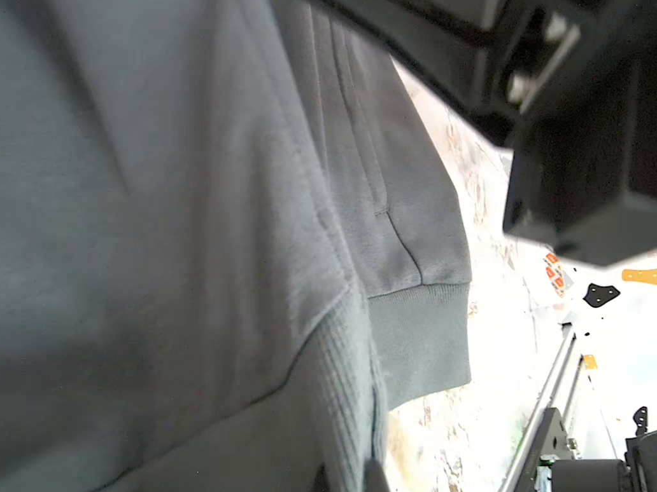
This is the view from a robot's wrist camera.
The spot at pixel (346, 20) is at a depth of 0.11 metres.
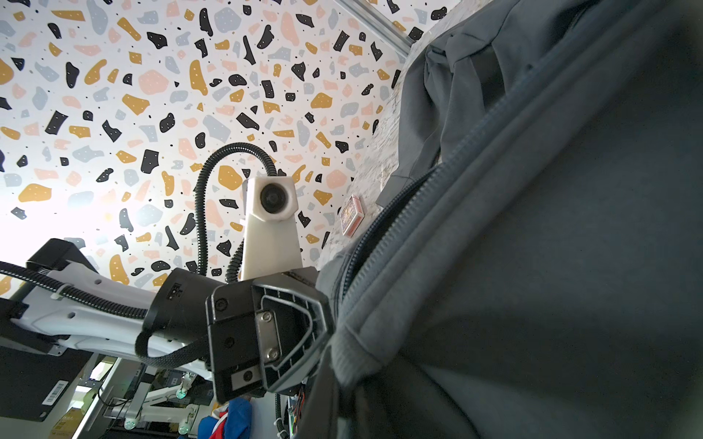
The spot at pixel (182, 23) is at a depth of 0.59 metres.
